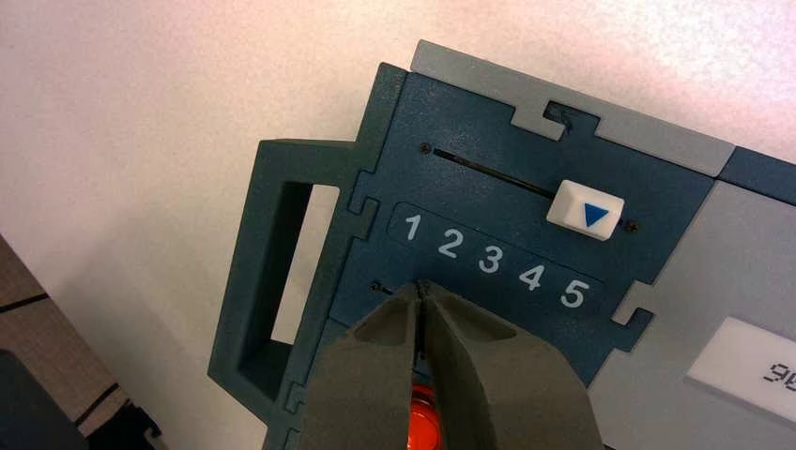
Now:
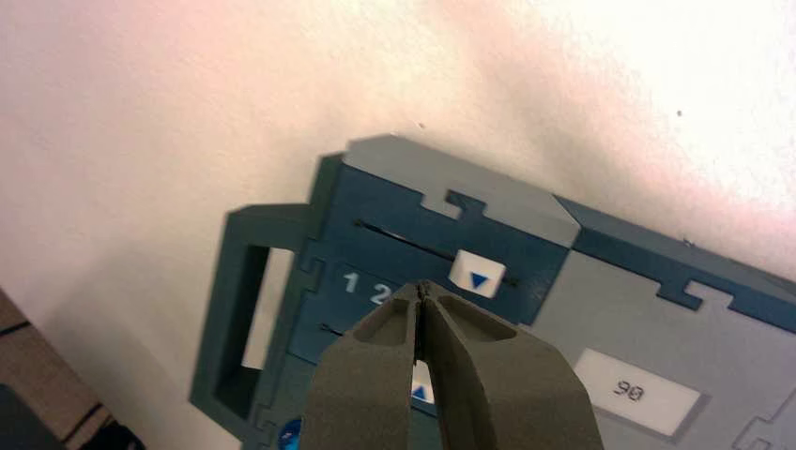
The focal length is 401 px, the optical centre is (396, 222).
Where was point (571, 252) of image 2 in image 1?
[715, 183]
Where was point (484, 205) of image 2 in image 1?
[598, 121]
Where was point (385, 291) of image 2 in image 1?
[457, 238]
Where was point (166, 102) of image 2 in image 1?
[191, 42]
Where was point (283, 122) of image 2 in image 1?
[322, 61]
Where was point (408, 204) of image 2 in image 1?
[494, 122]
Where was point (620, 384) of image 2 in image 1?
[775, 368]
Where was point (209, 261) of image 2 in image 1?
[234, 224]
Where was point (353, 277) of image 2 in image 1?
[416, 221]
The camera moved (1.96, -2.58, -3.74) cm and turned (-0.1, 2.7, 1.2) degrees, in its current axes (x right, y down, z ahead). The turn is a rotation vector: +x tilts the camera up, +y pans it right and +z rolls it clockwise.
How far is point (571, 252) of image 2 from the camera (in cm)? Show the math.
Same point in image 1: (715, 183)
Lens distortion: small
Without the rotation = (715, 183) rotated by (0.1, -2.7, -1.2) degrees = (684, 177)
Disparity in x = 684 - 571 = 113 px
Pixels from centre = 684 - 396 = 288 px
Depth = (focal length * move right - pixels from centre * move ahead) / disparity = (401 * 1.96 - 288 * (-3.74)) / 113 = (785.96 - (-1077.12)) / 113 = 1863.08 / 113 = 16.5 cm
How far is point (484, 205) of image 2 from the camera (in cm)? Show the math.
Same point in image 1: (598, 121)
Lens distortion: small
Without the rotation = (598, 121) rotated by (0.1, -2.7, -1.2) degrees = (573, 119)
Disparity in x = 573 - 484 = 89 px
Pixels from centre = 573 - 396 = 177 px
Depth = (focal length * move right - pixels from centre * move ahead) / disparity = (401 * 1.96 - 177 * (-3.74)) / 89 = (785.96 - (-661.98)) / 89 = 1447.94 / 89 = 16.3 cm
